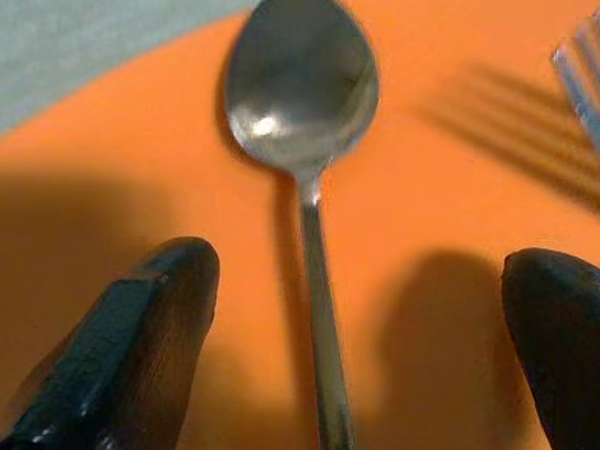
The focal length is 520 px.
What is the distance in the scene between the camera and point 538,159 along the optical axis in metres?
0.11

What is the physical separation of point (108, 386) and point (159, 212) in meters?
0.07

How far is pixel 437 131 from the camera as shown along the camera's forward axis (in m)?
0.12

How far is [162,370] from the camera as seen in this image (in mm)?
73

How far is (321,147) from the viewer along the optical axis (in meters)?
0.12

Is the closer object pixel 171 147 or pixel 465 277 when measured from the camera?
pixel 465 277

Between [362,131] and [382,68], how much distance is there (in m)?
0.02

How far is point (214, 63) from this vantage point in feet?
0.47

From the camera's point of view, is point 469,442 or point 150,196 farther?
point 150,196

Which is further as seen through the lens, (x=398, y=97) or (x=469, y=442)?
(x=398, y=97)

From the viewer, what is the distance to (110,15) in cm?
19.5

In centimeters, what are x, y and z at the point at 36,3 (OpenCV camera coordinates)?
(-10.6, -9.0, 21.0)

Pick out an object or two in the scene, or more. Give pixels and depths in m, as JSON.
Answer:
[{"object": "spoon", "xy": [307, 157], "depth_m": 0.121}]

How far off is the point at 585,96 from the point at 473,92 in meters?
0.03

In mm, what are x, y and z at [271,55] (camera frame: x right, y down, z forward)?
(-7, -44, 134)

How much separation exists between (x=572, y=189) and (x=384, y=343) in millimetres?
54

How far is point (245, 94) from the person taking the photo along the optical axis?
0.13 m

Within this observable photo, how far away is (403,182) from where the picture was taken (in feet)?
0.39
